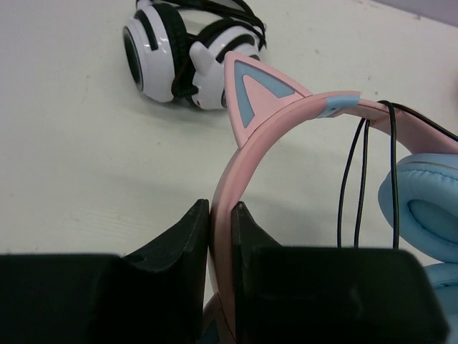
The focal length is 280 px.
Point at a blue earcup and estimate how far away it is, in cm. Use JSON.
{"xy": [426, 175], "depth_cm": 16.4}
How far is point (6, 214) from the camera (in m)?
0.267
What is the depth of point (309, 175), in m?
0.340
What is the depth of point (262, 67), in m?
0.146
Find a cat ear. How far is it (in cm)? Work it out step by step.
Pixel: (258, 89)
Edge pixels: (226, 54), (271, 115)
Size in the image = sqrt((271 - 226)^2 + (115 - 54)^2) = 76 px
Real size ≈ 3.9 cm
Depth = focal length * real size / size in the image = 280 * 3.9 / 76 = 14.4 cm
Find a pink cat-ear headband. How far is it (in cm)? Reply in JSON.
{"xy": [268, 103], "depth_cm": 14.3}
